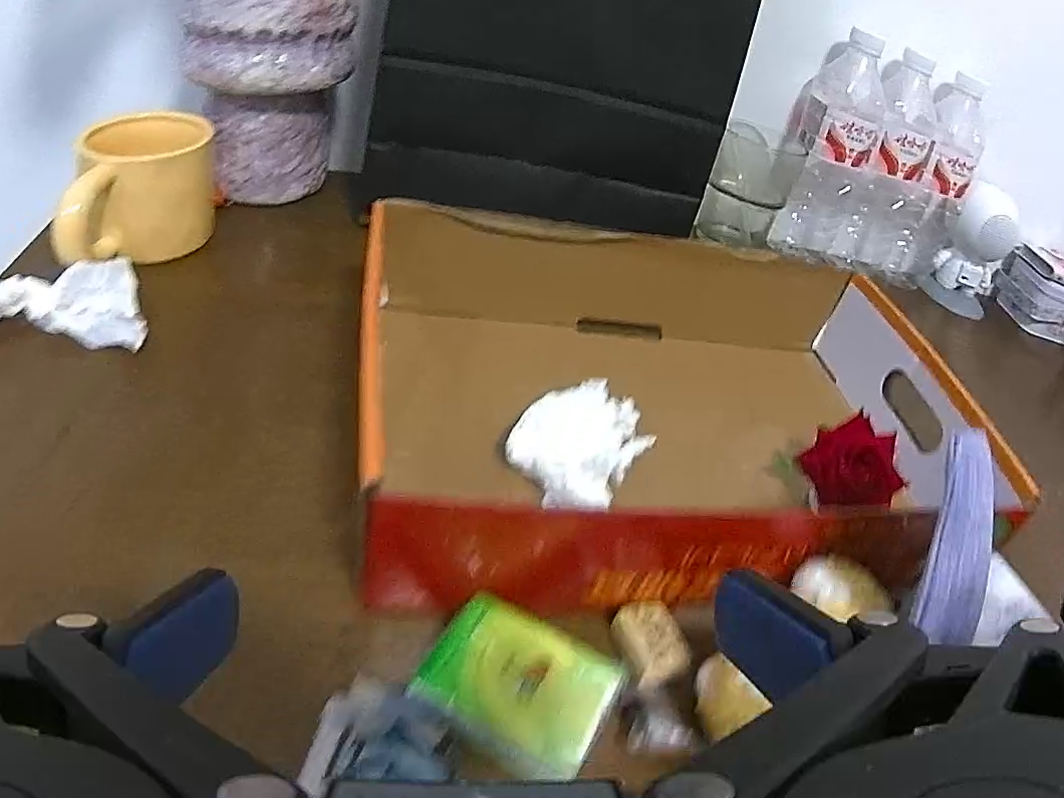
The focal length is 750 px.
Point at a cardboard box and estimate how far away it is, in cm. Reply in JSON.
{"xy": [735, 355], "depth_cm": 49.0}
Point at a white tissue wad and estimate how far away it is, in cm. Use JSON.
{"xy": [579, 441], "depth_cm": 34.7}
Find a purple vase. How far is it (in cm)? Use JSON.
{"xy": [272, 6], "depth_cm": 44.4}
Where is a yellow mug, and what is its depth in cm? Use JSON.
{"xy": [139, 201], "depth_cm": 43.1}
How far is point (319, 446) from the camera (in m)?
0.36
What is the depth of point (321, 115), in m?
0.55
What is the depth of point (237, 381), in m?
0.39
